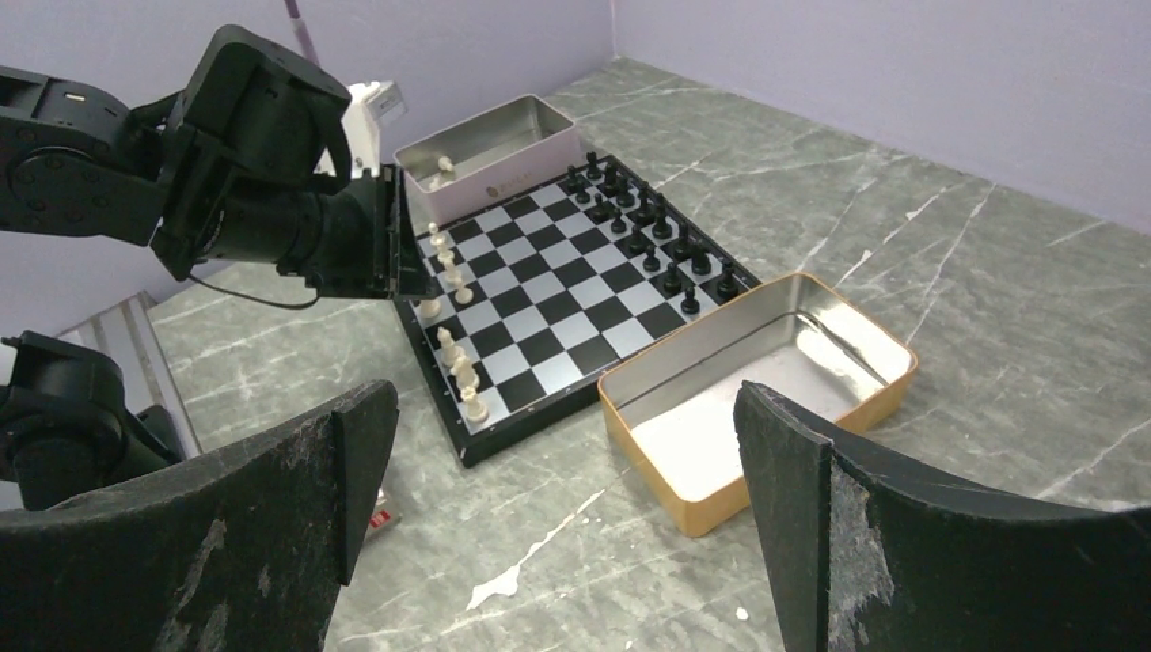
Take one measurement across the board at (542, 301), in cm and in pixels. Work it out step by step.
Actual size ≈ 26.5 cm
Opposite edges: (420, 364), (693, 224)
Size in the image = √((693 - 420)² + (364 - 224)²) = 307 px
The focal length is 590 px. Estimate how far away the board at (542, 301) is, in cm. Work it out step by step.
Distance = focal length × actual size / size in the image = 590 × 26.5 / 307 = 50.9 cm
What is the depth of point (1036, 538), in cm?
5.0
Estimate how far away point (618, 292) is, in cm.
51.2
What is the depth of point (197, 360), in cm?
56.0
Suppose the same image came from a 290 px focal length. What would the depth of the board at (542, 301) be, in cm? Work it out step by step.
Distance = focal length × actual size / size in the image = 290 × 26.5 / 307 = 25.0 cm
